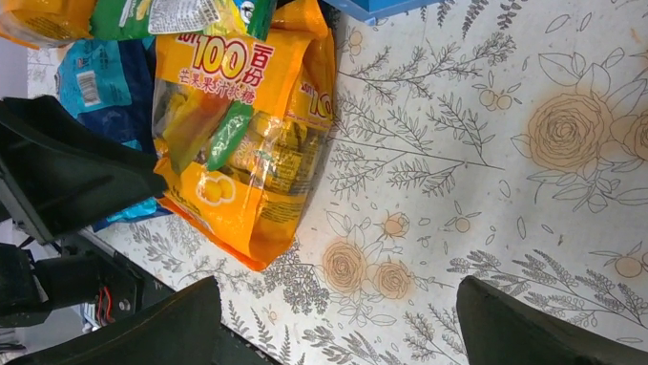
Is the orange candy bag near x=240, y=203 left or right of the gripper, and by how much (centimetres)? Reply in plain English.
7 cm left to line up with the orange candy bag near x=240, y=203.
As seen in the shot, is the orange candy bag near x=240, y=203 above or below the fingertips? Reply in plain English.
The orange candy bag near x=240, y=203 appears above the fingertips in the shot.
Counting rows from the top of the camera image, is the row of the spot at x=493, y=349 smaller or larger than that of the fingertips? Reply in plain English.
The row number is larger for the spot at x=493, y=349.
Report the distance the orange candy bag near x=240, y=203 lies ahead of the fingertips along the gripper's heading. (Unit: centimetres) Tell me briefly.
About 12 cm, forward only.
